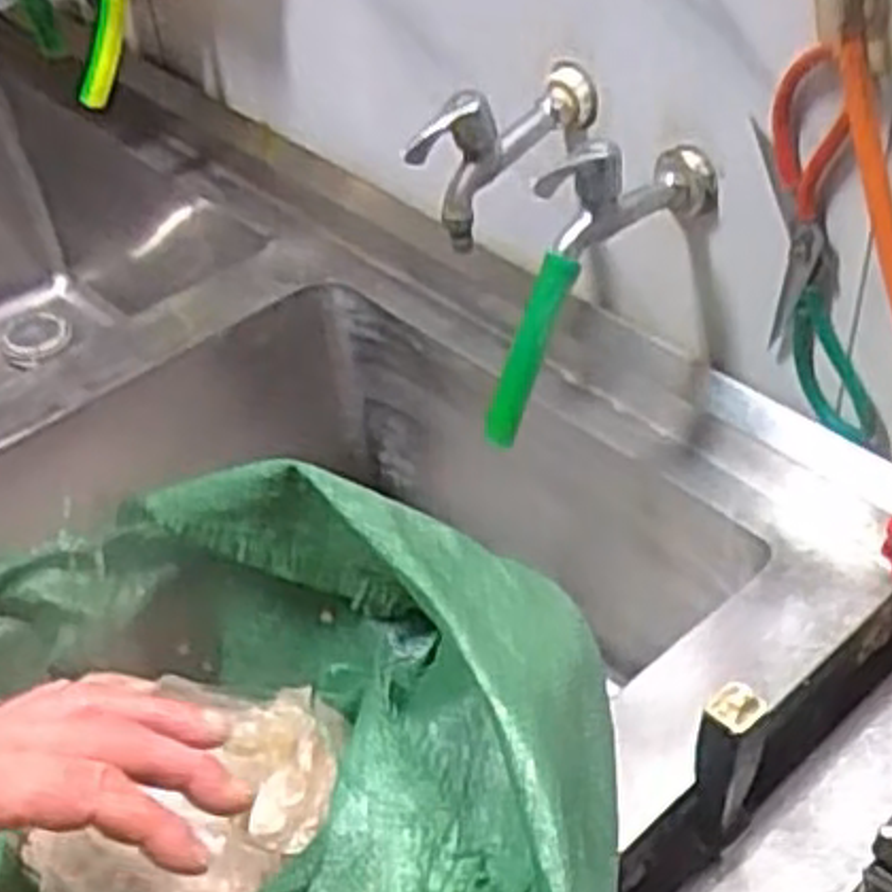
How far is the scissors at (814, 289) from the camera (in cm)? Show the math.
Opposite edges: (755, 123), (849, 442)
Real size across the view ≈ 21.7 cm
Size in the image = √((849 − 755)² + (442 − 123)²) = 333 px
Focal length ≈ 1250 px
Depth = focal length × real size / size in the image = 1250 × 21.7 / 333 = 81.5 cm
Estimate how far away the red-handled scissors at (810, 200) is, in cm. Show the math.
Opposite edges: (787, 67), (787, 351)
Real size across the view ≈ 17.7 cm
Size in the image = 351 − 67 = 284 px
Depth = focal length × real size / size in the image = 1250 × 17.7 / 284 = 77.9 cm
